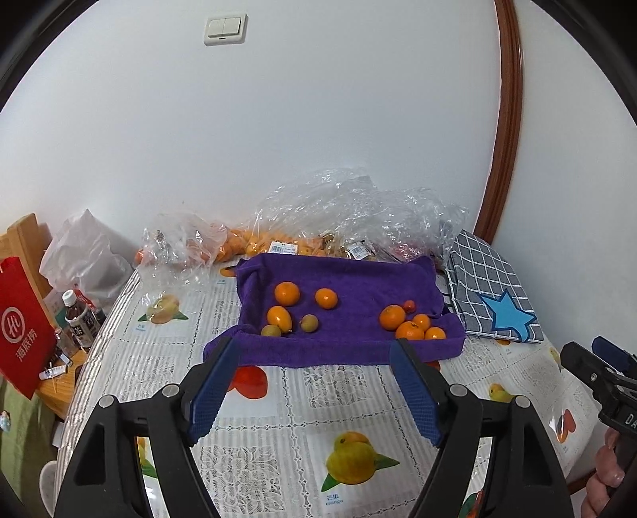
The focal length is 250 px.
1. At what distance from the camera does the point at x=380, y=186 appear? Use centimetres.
That's 57.4 centimetres.
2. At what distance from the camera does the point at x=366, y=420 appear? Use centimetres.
That's 24.2 centimetres.
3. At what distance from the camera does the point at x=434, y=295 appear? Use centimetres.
That's 41.0 centimetres.
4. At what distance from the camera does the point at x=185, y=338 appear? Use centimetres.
That's 30.5 centimetres.
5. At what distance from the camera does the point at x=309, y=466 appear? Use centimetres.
That's 19.0 centimetres.
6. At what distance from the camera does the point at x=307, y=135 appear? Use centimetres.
That's 48.0 centimetres.
